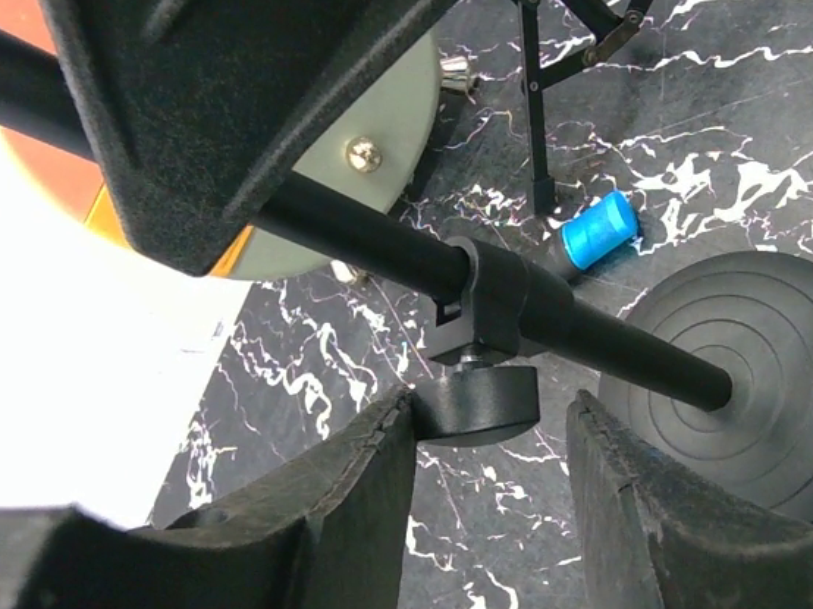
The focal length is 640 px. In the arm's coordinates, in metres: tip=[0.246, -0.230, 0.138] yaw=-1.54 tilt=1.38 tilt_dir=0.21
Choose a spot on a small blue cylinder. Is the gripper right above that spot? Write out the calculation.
Small blue cylinder: at (599, 229)
Spot straight below the gripper: (490, 398)
Gap right in the picture ≈ -0.035 m (as if seen from straight overhead; perspective puts the point's pixel right of the landing spot)
Gap up in the picture ≈ 0.116 m
Picture right, in the arm's axes = (cos(yaw), sin(yaw)) = (cos(-1.54), sin(-1.54)) = (0.031, -1.000)
Picture up, in the arm's axes = (-sin(yaw), cos(yaw)) = (1.000, 0.031)
Move = gap right × picture right + gap up × picture up = -0.035 × (0.031, -1.000) + 0.116 × (1.000, 0.031) = (0.115, 0.039) m
New position = tip + move = (0.246, -0.230) + (0.115, 0.039) = (0.361, -0.191) m
Length of the move = √(0.115² + 0.039²) = 0.121 m
Lined up (within 0.02 m)? 0.121 ≥ 0.02, so no
